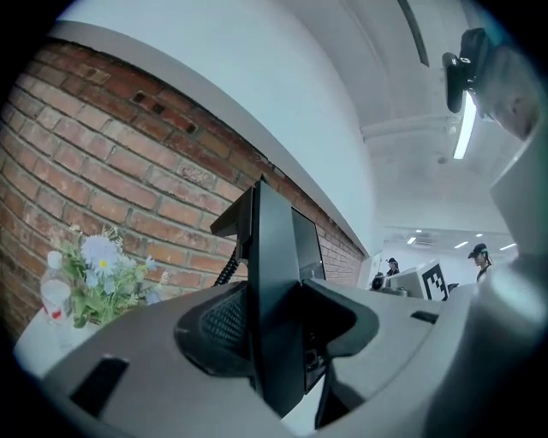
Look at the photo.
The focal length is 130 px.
The camera is separated from pixel 207,205 by 36.2 centimeters.
From the look of it, pixel 371,196 is 161.5 centimeters from the camera.
Pixel 226,128 has a depth from the camera of 37.8 centimeters.
Out of pixel 284,255 and pixel 307,126, the one further from the camera is pixel 307,126.
Of the two, pixel 294,165 and pixel 193,135, the farther is pixel 294,165.
